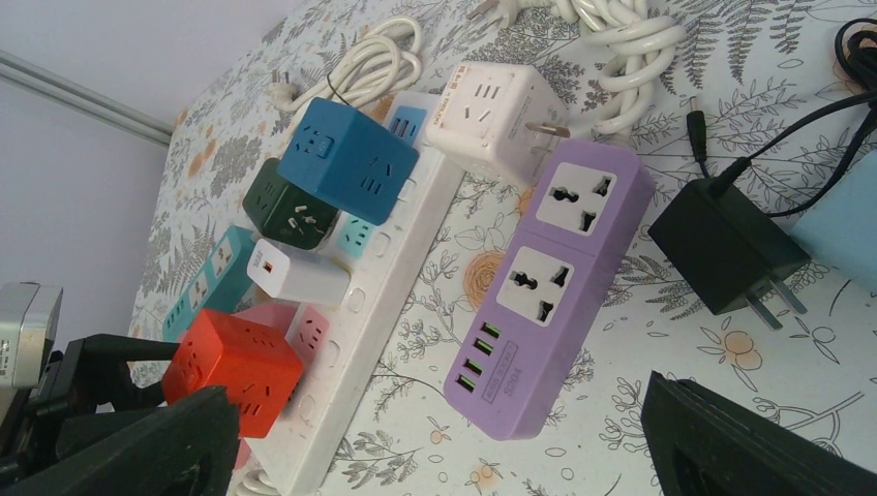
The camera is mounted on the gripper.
With pixel x increasing to the right, is the white power strip's x-coordinate minus the image centre's x negative or positive?
(A) negative
(B) positive
A
Using column numbers that increase to the right, is the column of the black adapter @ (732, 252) the smaller number compared with the white power strip?
(A) no
(B) yes
A
Which is safer from a crop that removes the bottom part of the photo, the white power strip or the black adapter?
(A) the white power strip
(B) the black adapter
B
Viewed from the camera, which direction does the blue cube @ (349, 162) move if it trades places with the black adapter: right or left?
(A) left
(B) right
B
A laser rangefinder at the camera fires one pulse that strikes both the black adapter and the blue cube @ (349, 162). Does the reflection off the black adapter come back earlier?
(A) no
(B) yes
B
If the white power strip and the black adapter were slid sideways until both sat on one line of sight from the camera, which would be hidden behind the other, the white power strip or the black adapter?
(A) the white power strip
(B) the black adapter
A
